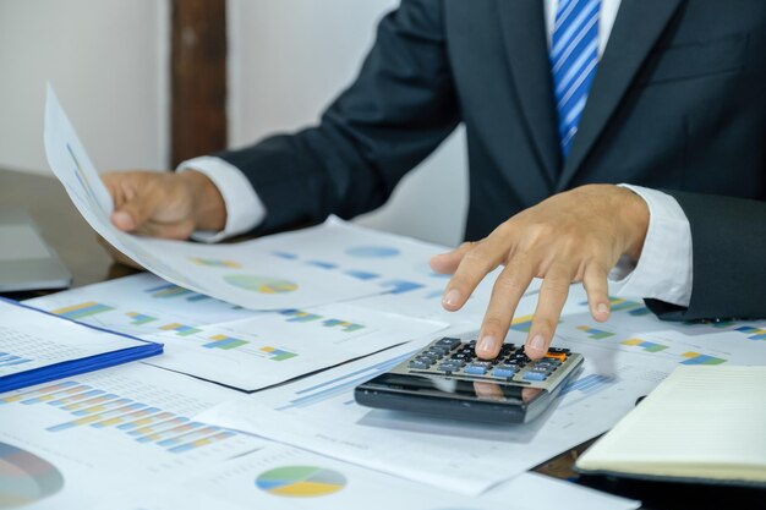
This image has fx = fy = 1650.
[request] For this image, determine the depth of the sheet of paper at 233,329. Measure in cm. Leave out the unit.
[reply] 122.0
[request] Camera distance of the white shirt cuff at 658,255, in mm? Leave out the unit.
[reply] 1290
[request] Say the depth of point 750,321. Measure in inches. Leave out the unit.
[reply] 50.9
